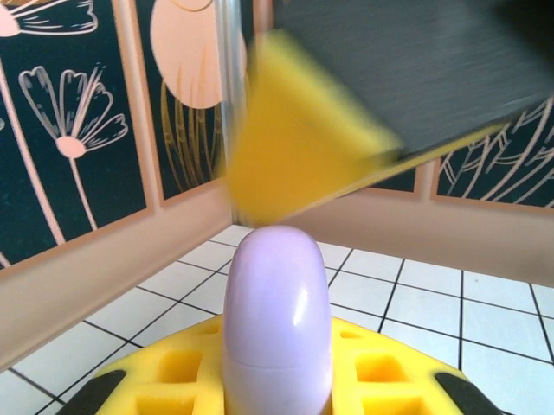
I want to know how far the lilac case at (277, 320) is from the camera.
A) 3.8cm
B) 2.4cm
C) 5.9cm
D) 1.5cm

C)

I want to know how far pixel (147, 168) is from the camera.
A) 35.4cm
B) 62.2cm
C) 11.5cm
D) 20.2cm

B)

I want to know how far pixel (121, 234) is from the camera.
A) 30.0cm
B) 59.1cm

B)

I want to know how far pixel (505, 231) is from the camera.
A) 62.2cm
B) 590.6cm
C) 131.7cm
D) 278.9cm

A)

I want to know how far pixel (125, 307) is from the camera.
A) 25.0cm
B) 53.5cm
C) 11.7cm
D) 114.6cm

B)

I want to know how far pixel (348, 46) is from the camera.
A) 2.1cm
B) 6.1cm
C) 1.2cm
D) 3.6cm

B)

